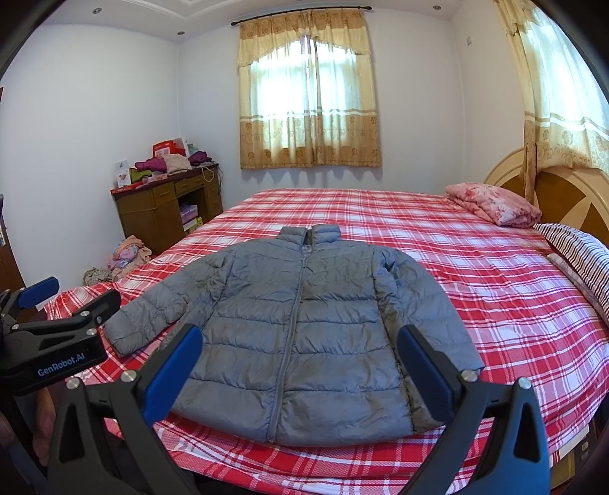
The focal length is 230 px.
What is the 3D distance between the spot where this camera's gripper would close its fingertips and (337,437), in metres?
0.212

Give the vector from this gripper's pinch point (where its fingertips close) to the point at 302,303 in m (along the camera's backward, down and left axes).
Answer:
(-0.334, 0.052, -0.012)

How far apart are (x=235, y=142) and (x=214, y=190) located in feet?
2.031

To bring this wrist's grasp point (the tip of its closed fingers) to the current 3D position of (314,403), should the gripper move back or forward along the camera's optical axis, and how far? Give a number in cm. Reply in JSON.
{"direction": "forward", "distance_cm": 13.9}

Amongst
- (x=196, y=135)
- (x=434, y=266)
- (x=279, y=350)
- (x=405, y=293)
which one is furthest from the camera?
(x=196, y=135)

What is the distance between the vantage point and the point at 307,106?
2030mm

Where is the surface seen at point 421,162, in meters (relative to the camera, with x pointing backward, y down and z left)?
(-2.068, -1.026, -1.327)

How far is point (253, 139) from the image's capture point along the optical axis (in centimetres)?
231.5

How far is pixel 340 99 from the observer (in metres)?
1.940

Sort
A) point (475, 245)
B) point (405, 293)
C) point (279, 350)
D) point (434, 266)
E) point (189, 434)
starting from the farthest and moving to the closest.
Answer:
1. point (475, 245)
2. point (434, 266)
3. point (405, 293)
4. point (279, 350)
5. point (189, 434)

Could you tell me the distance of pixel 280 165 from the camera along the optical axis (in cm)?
240.5

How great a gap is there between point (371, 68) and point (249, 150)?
1637 millimetres

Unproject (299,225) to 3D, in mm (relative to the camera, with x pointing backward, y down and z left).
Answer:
(-950, -138, -13)

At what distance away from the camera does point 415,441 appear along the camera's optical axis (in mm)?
213

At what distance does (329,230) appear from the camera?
73.8 centimetres

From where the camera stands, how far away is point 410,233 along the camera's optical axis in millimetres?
795

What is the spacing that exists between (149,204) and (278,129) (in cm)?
151.5

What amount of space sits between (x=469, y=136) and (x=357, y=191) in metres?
1.623

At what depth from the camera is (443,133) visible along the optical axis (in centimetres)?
183.4

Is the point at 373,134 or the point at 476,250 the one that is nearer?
the point at 476,250

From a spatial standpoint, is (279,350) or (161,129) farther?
(161,129)

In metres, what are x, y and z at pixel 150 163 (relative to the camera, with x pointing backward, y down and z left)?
(-1.778, -0.920, 1.406)

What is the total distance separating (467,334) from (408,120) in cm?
237.2

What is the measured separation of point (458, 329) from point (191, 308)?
1.731 ft

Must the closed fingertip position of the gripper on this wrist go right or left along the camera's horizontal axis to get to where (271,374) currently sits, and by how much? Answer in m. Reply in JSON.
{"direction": "left", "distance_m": 0.040}

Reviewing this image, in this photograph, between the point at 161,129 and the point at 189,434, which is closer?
the point at 189,434

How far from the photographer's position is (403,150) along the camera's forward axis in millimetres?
2066
